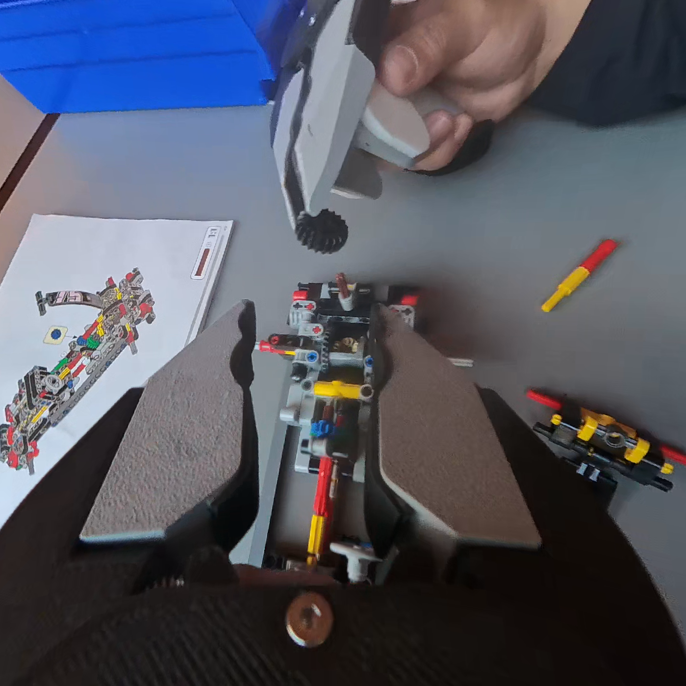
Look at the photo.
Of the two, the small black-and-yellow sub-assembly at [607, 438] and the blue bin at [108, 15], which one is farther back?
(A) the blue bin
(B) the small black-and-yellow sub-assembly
A
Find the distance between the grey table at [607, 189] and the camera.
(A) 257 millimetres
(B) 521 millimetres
A
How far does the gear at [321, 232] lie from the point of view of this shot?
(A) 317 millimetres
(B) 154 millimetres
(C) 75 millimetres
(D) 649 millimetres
B
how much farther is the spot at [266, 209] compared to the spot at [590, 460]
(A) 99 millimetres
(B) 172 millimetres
A
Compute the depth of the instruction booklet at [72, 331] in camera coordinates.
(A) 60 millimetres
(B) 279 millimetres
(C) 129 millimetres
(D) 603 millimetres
B
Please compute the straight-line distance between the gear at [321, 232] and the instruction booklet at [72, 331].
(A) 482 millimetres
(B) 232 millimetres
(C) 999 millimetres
B
